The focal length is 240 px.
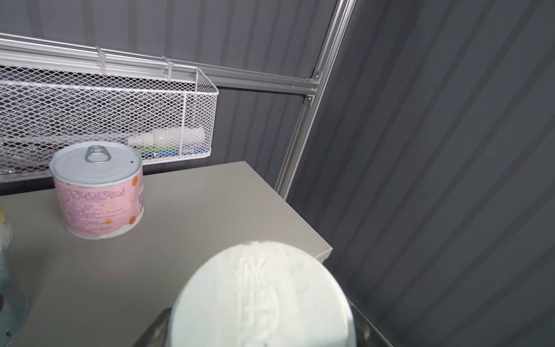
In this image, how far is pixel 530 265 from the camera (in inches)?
18.24

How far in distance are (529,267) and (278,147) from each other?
589 mm

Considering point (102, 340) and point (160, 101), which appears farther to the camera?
point (160, 101)

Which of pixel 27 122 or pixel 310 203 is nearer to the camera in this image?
pixel 27 122

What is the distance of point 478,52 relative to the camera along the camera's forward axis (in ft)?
1.550

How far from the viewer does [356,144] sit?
2.167 ft

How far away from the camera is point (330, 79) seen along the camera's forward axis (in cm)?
68.4

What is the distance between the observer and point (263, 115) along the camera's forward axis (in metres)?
0.643

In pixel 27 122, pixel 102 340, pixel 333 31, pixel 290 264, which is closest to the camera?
pixel 290 264

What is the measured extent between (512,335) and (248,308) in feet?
2.208

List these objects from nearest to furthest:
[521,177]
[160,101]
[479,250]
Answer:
[160,101]
[521,177]
[479,250]

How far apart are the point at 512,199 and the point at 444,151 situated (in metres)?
0.132

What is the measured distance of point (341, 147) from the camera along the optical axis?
69.5 centimetres

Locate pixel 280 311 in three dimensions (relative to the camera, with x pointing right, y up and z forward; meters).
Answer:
(0.001, -0.043, 0.078)

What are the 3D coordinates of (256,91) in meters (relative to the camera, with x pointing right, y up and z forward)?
(-0.054, 0.184, 0.586)

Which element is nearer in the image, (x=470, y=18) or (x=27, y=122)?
(x=27, y=122)

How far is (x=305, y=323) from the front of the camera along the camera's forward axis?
0.251 ft

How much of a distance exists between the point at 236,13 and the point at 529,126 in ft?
1.777

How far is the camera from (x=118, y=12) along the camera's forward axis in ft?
1.106

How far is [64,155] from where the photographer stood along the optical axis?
208 mm

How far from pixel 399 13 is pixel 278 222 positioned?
51.2cm

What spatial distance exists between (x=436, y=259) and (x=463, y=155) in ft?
0.733

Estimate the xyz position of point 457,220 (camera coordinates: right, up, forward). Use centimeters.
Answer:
(37.4, -9.3, 52.9)
